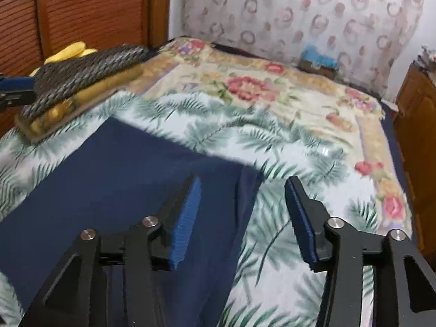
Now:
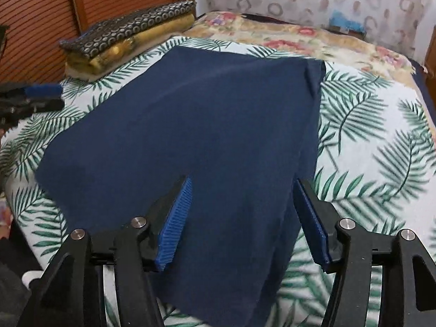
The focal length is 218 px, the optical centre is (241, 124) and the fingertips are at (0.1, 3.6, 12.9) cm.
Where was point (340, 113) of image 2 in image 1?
[270, 232]
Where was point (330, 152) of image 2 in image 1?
[247, 282]
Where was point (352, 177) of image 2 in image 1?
[264, 309]
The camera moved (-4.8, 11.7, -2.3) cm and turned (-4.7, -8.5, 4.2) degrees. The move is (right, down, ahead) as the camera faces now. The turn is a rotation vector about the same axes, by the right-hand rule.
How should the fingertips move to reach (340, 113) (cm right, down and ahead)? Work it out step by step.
In image 1: (270, 232)
Lens distortion: too large to triangulate
Estimated depth ≈ 25.7 cm
Right of the camera ≈ 12.5 cm
Down from the camera ≈ -1.4 cm
Offset = (right, down, depth) - fingertips = (12.5, -1.4, 25.7) - (0.1, 3.6, 12.9) = (12.4, -5.0, 12.8) cm
If I closed now, would that point be between the fingertips? no
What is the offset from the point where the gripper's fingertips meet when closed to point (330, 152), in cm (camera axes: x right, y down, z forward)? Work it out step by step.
In image 1: (247, 282)
Lens distortion: too large to triangulate
Estimated depth ≈ 21.2 cm
Right of the camera ≈ 9.2 cm
Down from the camera ≈ 2.9 cm
Offset = (right, down, depth) - fingertips = (9.2, 2.9, 21.2) - (0.1, 3.6, 12.9) = (9.1, -0.7, 8.3) cm
If I closed now, would that point be between the fingertips? no
